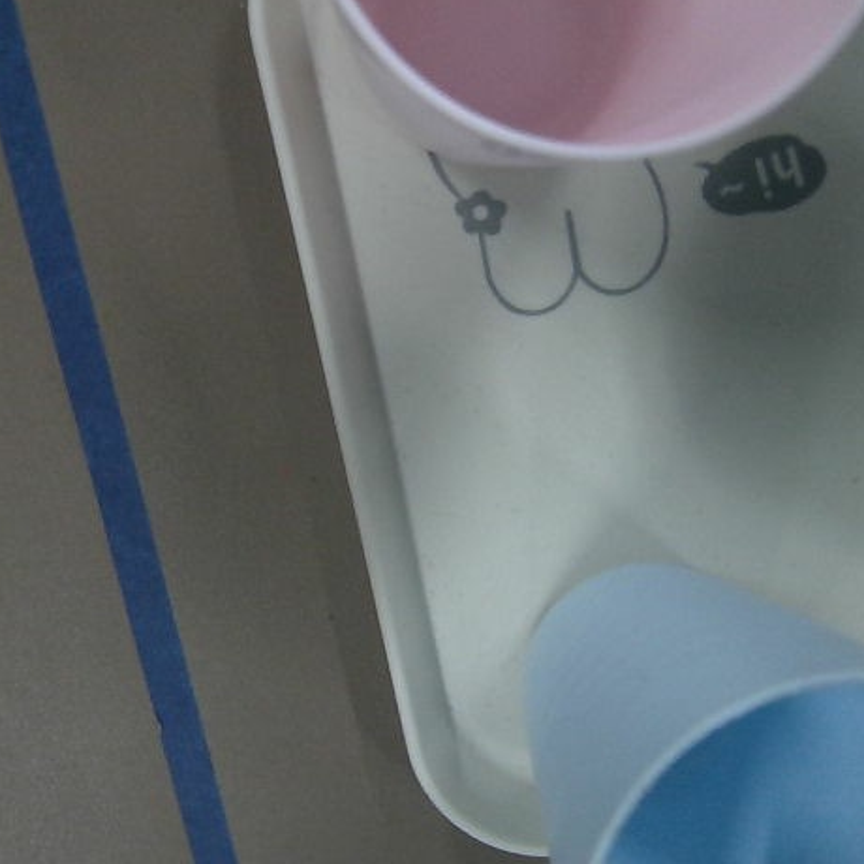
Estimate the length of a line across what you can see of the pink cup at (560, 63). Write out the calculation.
Physical size ≈ 5.7 cm
Edges: (369, 63), (823, 63)
Size in pixels = 823 - 369 = 454 px
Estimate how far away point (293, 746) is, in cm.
20.5
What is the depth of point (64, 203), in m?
0.184
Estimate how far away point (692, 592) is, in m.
0.184
